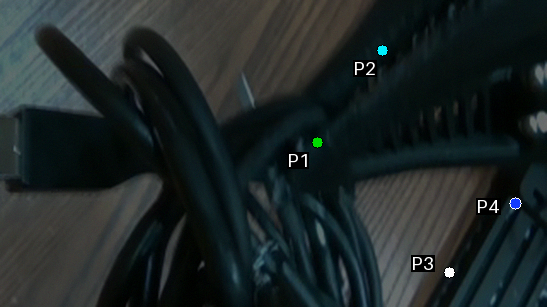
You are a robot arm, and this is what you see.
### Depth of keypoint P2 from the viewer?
around 13.2 cm

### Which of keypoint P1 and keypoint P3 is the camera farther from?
keypoint P3

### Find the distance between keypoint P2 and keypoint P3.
around 28.2 cm

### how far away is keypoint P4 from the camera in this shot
around 38.1 cm

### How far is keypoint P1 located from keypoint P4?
around 28.9 cm

